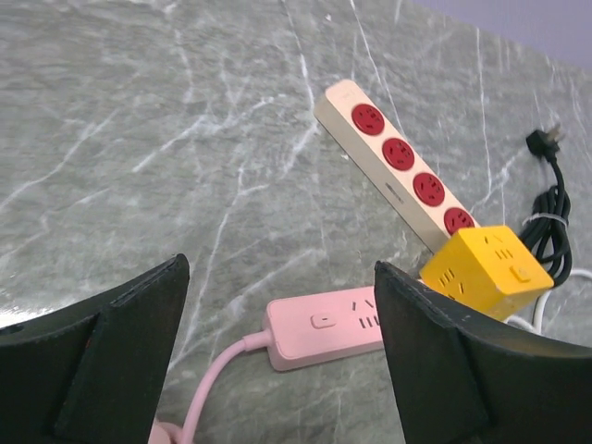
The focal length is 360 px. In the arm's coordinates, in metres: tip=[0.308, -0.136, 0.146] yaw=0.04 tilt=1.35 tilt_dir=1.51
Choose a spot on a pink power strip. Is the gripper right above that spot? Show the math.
Pink power strip: at (315, 328)
Spot straight below the gripper: (214, 322)
Error right in the picture ≈ 0.065 m
Error up in the picture ≈ -0.005 m
Picture right, in the arm's axes = (cos(yaw), sin(yaw)) = (cos(0.04), sin(0.04)) = (0.999, 0.040)
Picture up, in the arm's axes = (-sin(yaw), cos(yaw)) = (-0.040, 0.999)
Move = error right × picture right + error up × picture up = 0.065 × (0.999, 0.040) + (-0.005) × (-0.040, 0.999) = (0.065, -0.002) m
New position = tip + move = (0.308, -0.136) + (0.065, -0.002) = (0.373, -0.138) m
Length of the move = √(0.065² + (-0.002)²) = 0.065 m
Lined up (within 0.02 m)? 0.065 ≥ 0.02, so no
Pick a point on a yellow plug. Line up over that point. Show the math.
Yellow plug: at (484, 268)
Spot straight below the gripper: (214, 322)
Error right in the picture ≈ 0.169 m
Error up in the picture ≈ 0.035 m
Picture right, in the arm's axes = (cos(yaw), sin(yaw)) = (cos(0.04), sin(0.04)) = (0.999, 0.040)
Picture up, in the arm's axes = (-sin(yaw), cos(yaw)) = (-0.040, 0.999)
Move = error right × picture right + error up × picture up = 0.169 × (0.999, 0.040) + 0.035 × (-0.040, 0.999) = (0.167, 0.042) m
New position = tip + move = (0.308, -0.136) + (0.167, 0.042) = (0.475, -0.094) m
Length of the move = √(0.167² + 0.042²) = 0.172 m
Lined up before the move (within 0.02 m)? 0.172 ≥ 0.02, so no
